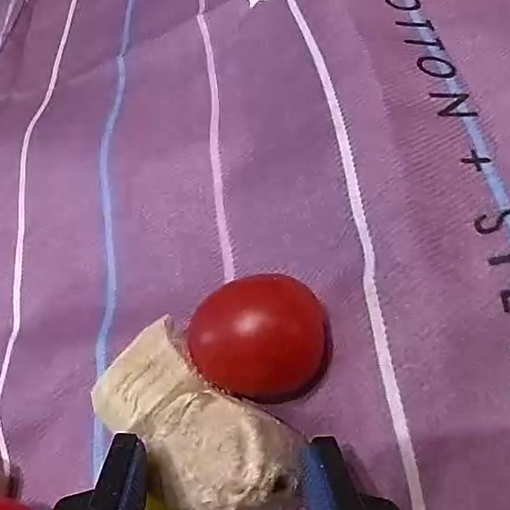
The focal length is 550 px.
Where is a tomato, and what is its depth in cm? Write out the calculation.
Position in the image: (256, 335)
Endpoints: (188, 354), (328, 326)
Span in pixels = √((328 − 188)² + (354 − 326)²) = 143 px
Actual span ≈ 3.5 cm
Distance from the camera = focal length × actual span ÷ span in pixels = 550 × 3.5 ÷ 143 = 13.5 cm
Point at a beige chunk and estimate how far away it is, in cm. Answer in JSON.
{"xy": [230, 466], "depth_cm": 11.4}
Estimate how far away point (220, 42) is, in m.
0.209
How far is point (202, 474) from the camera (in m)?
0.117
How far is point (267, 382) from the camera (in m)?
0.127
